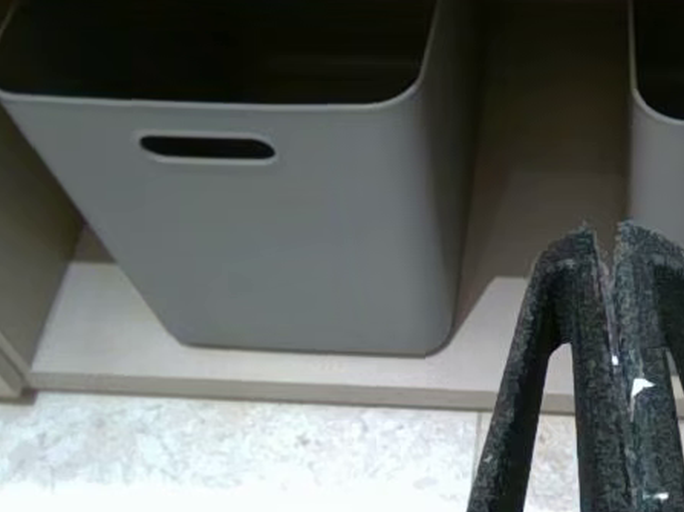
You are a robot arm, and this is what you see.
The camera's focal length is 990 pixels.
Which has the lower depth value, the point at (16, 20) or the point at (510, 223)?
point at (16, 20)

Depth to the point at (498, 46), please. Measure in cm. Leave out the unit.
99.5

How far away does the point at (329, 434) sit from the point where this was shot in cm? Leave out the unit.
82.7

Which lies at the greater depth: the point at (190, 395) or the point at (436, 219)?
point at (190, 395)

Quick one: depth of the point at (188, 17) in cm? Leave out the unit.
83.3

Judging from the image, how far is the point at (188, 17) from the point at (190, 395) in cm? Leave out the unit.
31.0

